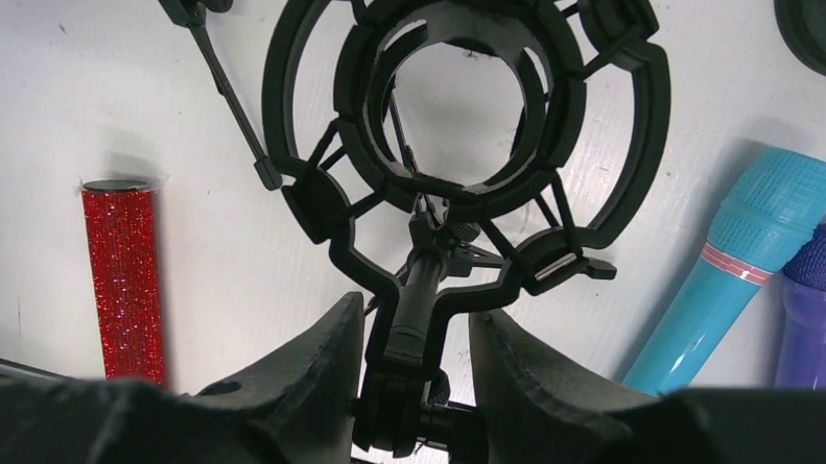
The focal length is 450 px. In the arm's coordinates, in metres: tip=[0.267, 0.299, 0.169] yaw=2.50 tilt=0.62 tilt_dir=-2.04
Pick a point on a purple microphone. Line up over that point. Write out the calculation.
Purple microphone: pixel (825, 270)
Where the gripper would land: (417, 299)
Error right in the image ≈ 0.206 m
Error up in the image ≈ -0.022 m, after correcting for the viewing angle (in raw pixels, the point is above the landing spot)
Image right, in the arm's axes = (cos(yaw), sin(yaw)) = (cos(2.50), sin(2.50)) = (-0.801, 0.598)
Image up, in the arm's axes = (-sin(yaw), cos(yaw)) = (-0.598, -0.801)
Move = error right × image right + error up × image up = 0.206 × (-0.801, 0.598) + (-0.022) × (-0.598, -0.801) = (-0.152, 0.141) m
Target = tip + move = (0.267, 0.299) + (-0.152, 0.141) = (0.115, 0.440) m
Distance to move = √((-0.152)² + 0.141²) = 0.207 m
Already lined up (within 0.02 m)? 0.207 ≥ 0.02, so no
